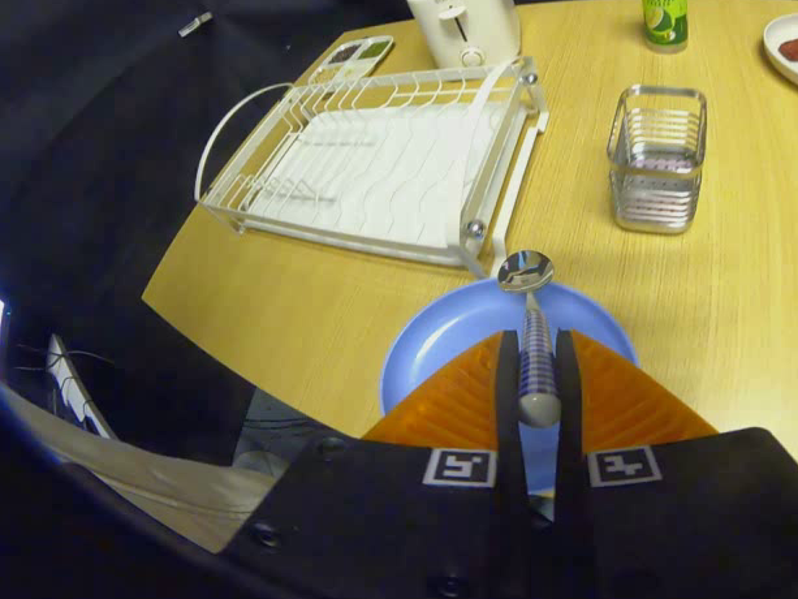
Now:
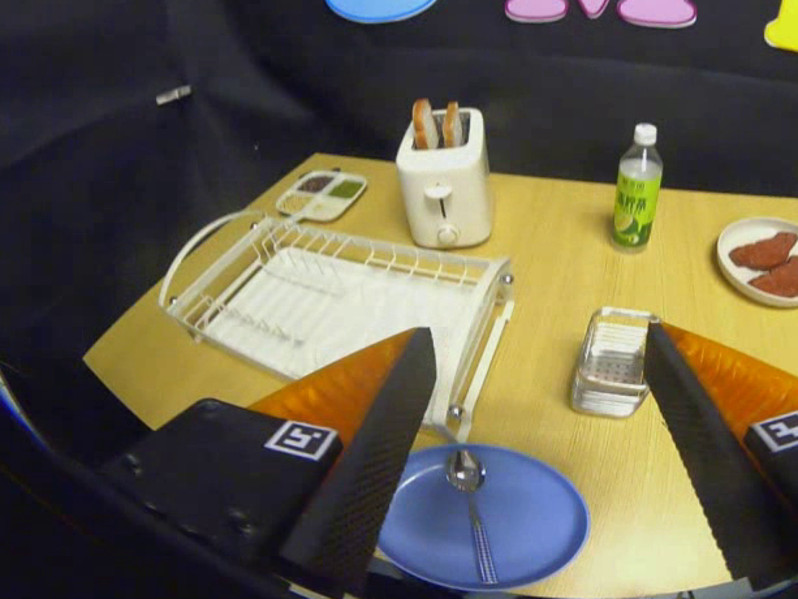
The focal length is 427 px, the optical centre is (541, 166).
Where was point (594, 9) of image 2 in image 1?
out of view
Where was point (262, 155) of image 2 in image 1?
[294, 52]
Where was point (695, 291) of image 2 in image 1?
[747, 86]
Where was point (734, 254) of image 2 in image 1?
[784, 48]
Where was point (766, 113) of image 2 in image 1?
out of view
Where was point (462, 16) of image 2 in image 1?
out of view
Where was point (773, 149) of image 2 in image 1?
out of view
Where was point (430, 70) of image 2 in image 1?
out of view
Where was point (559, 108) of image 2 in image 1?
out of view
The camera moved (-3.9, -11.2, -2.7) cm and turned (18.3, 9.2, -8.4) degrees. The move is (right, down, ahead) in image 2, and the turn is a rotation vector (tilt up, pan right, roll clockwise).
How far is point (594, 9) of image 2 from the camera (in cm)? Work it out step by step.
Match in image 1: out of view, so can't triangulate
Depth ≈ 72.8 cm
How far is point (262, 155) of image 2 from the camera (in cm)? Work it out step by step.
Match in image 1: (294, 52)
Lens distortion: too large to triangulate
Depth ≈ 100.0 cm
